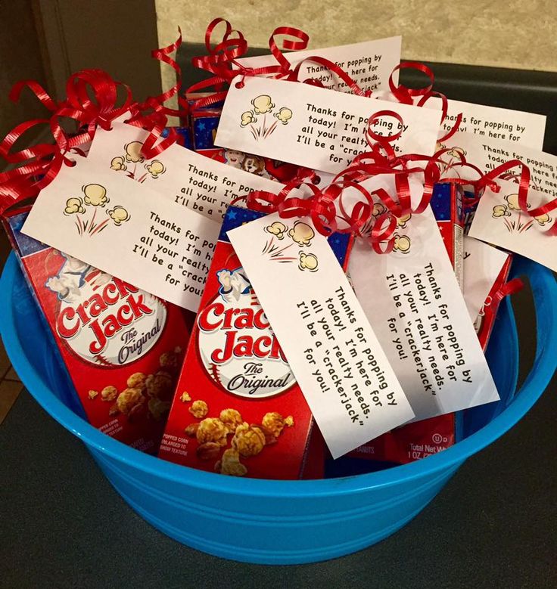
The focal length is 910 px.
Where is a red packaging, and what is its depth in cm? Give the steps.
Location: (241, 383)
Endpoints: (231, 206), (245, 474)
Size in the image = √((245 - 231)² + (474 - 206)²) = 268 px
Physical size ≈ 12.2 cm
Depth = focal length · physical size / size in the image = 910 · 12.2 / 268 = 41.4 cm
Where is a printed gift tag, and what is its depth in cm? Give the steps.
Location: (321, 330)
Endpoints: (262, 219), (375, 435)
Size in the image = √((375 - 262)² + (435 - 219)²) = 244 px
Physical size ≈ 11.2 cm
Depth = focal length · physical size / size in the image = 910 · 11.2 / 244 = 41.8 cm
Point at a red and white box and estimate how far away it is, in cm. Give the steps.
Location: (107, 339)
Endpoints: (20, 215), (163, 426)
Size in the image = √((163 - 20)² + (426 - 215)²) = 255 px
Physical size ≈ 12.5 cm
Depth = focal length · physical size / size in the image = 910 · 12.5 / 255 = 44.6 cm
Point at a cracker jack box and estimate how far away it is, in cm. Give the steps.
Location: (436, 426)
Endpoints: (395, 464), (461, 187)
Size in the image = √((461 - 395)² + (464 - 187)²) = 285 px
Physical size ≈ 14.2 cm
Depth = focal length · physical size / size in the image = 910 · 14.2 / 285 = 45.3 cm
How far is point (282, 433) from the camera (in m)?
0.413
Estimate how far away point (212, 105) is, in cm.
51.6
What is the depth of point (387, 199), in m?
0.438
